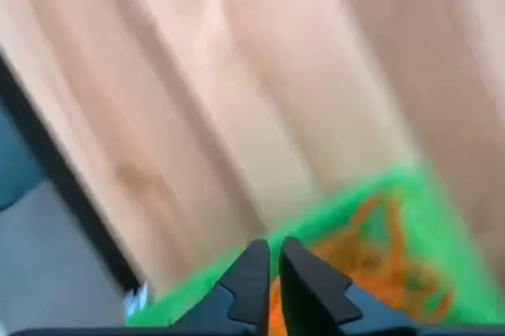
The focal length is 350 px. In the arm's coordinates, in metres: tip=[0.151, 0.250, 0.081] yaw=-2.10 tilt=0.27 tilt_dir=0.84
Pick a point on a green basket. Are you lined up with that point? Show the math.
Green basket: at (438, 242)
Where the gripper would land: (306, 180)
Error right in the picture ≈ 0.068 m
Error up in the picture ≈ -0.026 m
Picture right, in the arm's axes = (cos(yaw), sin(yaw)) = (cos(-2.10), sin(-2.10)) = (-0.505, -0.863)
Picture up, in the arm's axes = (-sin(yaw), cos(yaw)) = (0.863, -0.505)
Move = error right · picture right + error up · picture up = 0.068 · (-0.505, -0.863) + (-0.026) · (0.863, -0.505) = (-0.057, -0.046) m
New position = tip + move = (0.151, 0.250) + (-0.057, -0.046) = (0.094, 0.204) m
Length of the move = √((-0.057)² + (-0.046)²) = 0.073 m
Lined up (within 0.02 m)? 0.073 ≥ 0.02, so no
